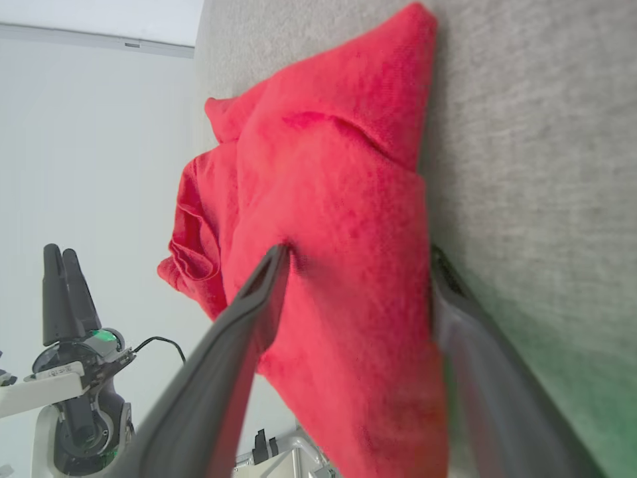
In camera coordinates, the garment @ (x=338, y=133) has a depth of 0.09 m.
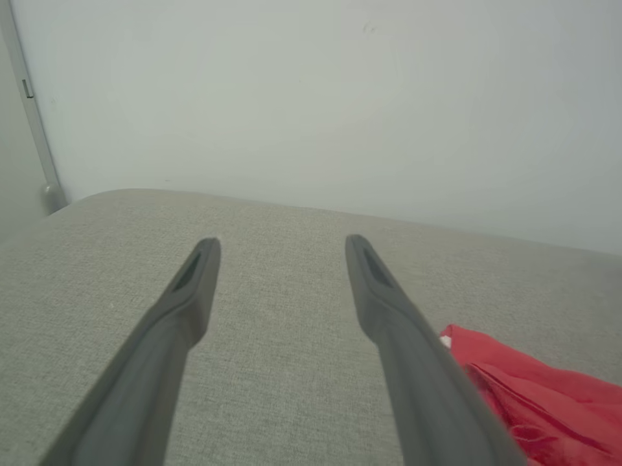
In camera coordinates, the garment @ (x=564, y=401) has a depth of 0.21 m.
